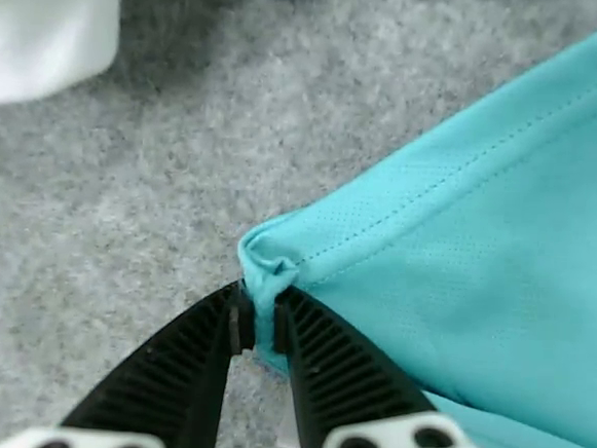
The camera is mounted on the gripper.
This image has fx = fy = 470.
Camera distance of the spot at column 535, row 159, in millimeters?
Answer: 117 millimeters
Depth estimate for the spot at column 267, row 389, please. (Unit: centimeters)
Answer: 13.5 centimeters
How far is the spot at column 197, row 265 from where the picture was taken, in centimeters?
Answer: 12.5 centimeters
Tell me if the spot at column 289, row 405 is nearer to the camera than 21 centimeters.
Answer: Yes
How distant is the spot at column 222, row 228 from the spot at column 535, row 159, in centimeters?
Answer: 8.0 centimeters
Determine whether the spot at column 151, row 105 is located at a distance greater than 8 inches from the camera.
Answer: No
